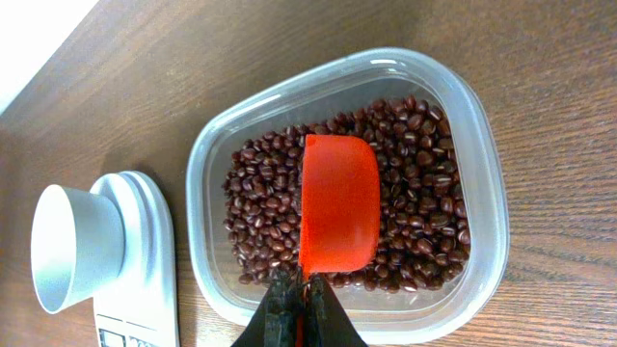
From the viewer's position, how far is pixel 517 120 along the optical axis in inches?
6.27

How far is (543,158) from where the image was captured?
0.152m

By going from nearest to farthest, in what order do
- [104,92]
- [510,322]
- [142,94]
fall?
[510,322], [142,94], [104,92]

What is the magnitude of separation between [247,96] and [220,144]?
0.102 metres

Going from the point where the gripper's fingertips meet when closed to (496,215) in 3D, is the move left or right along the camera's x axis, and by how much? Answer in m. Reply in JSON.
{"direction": "right", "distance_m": 0.062}

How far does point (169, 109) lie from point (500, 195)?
1.117 feet

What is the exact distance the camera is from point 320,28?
0.775 ft

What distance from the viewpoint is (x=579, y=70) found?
146 millimetres

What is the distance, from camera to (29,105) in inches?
26.87

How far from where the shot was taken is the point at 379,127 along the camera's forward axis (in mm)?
156

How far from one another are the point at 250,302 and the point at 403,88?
0.444ft

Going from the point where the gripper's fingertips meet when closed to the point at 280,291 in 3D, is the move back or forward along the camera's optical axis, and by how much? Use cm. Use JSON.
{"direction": "back", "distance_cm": 1.7}

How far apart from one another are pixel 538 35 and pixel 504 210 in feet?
0.362

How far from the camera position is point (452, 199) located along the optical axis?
0.436 feet

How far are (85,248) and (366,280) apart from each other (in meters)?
0.250

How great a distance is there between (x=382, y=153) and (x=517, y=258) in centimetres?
8.6

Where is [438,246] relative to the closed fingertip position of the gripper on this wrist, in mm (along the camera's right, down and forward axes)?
(59, -2, 43)

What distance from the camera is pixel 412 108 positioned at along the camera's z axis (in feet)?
0.475

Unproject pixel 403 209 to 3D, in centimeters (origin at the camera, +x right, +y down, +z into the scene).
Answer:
(4.6, 1.7, 14.9)

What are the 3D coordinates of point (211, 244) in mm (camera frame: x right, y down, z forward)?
(-57, 43, 189)

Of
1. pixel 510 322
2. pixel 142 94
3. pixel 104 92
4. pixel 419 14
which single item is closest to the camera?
pixel 510 322

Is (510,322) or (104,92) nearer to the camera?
(510,322)

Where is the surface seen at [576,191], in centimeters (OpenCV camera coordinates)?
(12.6, 0.8, 14.4)

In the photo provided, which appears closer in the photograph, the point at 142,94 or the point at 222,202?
the point at 222,202

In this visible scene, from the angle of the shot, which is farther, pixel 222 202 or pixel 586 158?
pixel 222 202

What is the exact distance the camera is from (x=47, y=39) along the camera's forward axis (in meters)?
0.565

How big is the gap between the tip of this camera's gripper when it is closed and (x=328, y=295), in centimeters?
2.0
